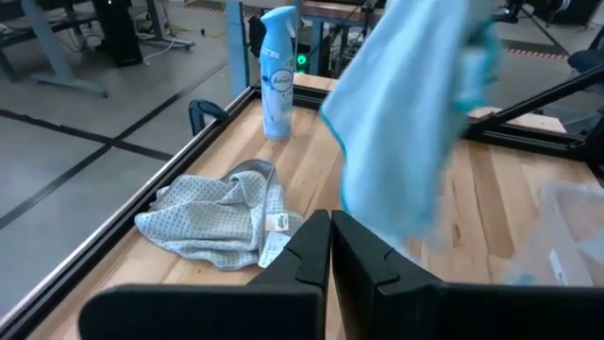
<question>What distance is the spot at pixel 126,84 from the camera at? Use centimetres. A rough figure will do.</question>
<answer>approximately 270 centimetres</answer>
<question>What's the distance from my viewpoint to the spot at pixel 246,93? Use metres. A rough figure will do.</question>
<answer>approximately 0.75 metres</answer>
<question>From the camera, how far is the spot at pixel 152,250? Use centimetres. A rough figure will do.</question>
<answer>approximately 42 centimetres</answer>
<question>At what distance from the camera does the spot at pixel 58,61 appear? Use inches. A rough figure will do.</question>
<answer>approximately 99 inches</answer>
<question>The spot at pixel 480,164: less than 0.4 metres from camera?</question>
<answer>no</answer>
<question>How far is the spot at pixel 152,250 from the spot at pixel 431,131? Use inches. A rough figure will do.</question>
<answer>approximately 15 inches</answer>
